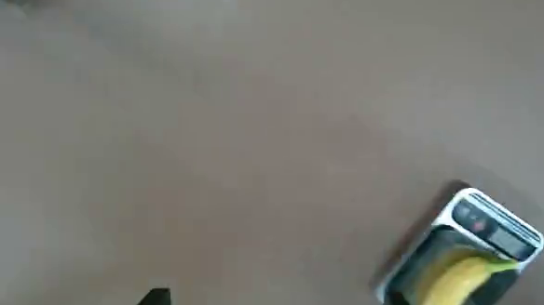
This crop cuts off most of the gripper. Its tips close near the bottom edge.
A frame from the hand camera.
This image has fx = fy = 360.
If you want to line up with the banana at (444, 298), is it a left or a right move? right
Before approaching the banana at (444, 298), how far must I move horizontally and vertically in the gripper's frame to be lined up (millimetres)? right: 199, then down: 151
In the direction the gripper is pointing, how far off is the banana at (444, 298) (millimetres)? 313
